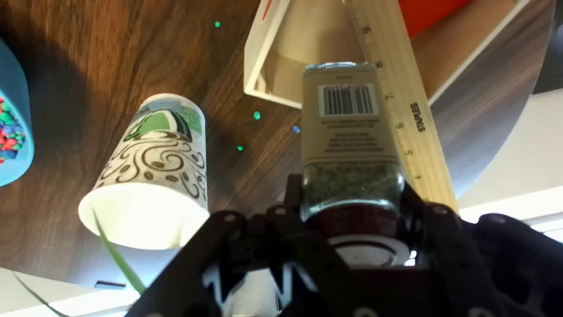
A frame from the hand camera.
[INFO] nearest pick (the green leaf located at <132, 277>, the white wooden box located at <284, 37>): the green leaf
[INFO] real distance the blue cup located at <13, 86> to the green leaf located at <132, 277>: 15 centimeters
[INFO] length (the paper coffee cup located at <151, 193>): 13 centimeters
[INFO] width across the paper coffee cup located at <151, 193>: 8 centimeters
